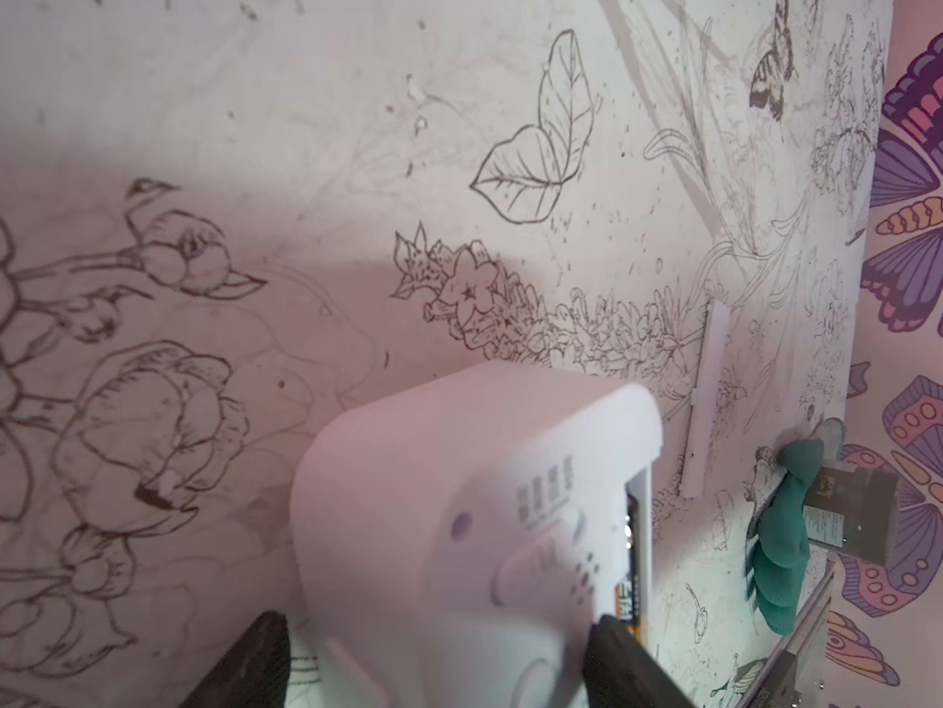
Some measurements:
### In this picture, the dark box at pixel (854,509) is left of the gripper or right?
right

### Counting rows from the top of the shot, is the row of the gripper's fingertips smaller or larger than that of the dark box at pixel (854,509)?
larger

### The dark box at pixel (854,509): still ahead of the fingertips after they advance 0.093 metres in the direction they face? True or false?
true

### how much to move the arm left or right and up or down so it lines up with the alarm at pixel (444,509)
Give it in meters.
right 0.001, up 0.043

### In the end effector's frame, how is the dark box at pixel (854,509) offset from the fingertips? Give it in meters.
right 0.320, down 0.157, forward 0.213

